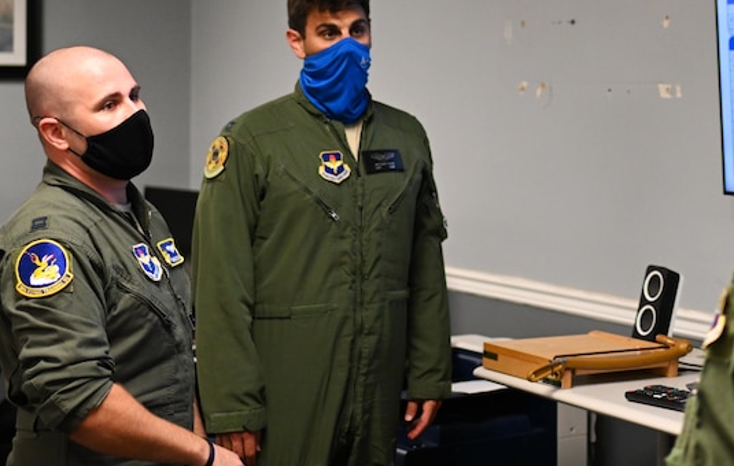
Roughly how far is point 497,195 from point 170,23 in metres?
2.45

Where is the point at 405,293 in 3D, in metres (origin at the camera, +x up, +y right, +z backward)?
(-0.13, 0.08, -3.00)

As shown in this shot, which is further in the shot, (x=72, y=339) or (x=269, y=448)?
(x=269, y=448)

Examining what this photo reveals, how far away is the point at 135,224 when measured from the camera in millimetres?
2355

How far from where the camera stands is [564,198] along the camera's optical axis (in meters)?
4.12

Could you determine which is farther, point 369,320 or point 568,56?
point 568,56

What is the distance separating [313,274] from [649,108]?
1312mm

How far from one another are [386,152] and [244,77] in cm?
302

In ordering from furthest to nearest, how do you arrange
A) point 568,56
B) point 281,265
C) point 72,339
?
point 568,56 → point 281,265 → point 72,339

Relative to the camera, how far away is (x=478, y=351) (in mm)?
3869

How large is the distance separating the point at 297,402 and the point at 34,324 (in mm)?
889

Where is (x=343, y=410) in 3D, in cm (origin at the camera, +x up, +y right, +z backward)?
(-36, -5, -291)

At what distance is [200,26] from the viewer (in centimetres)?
631

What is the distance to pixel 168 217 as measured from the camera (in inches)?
237

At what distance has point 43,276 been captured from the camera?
2110 mm

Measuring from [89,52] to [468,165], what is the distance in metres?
2.30

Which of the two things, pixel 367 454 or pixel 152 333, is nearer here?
pixel 152 333

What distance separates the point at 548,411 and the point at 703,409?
2102 mm

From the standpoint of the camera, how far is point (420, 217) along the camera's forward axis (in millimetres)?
3090

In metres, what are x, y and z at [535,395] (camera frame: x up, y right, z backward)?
(-0.40, 0.41, -3.41)

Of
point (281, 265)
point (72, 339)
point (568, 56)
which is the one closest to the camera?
point (72, 339)

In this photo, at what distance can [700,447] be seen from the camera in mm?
1479

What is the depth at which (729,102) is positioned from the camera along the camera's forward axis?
11.0ft
